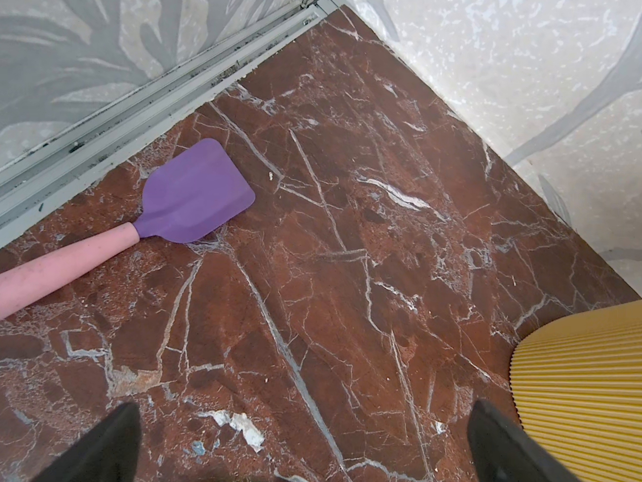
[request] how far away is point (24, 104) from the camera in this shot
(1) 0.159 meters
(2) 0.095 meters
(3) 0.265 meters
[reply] 3
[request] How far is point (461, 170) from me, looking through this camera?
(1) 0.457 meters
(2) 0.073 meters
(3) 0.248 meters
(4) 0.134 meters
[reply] 1
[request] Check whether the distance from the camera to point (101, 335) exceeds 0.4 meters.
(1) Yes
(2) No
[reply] 2
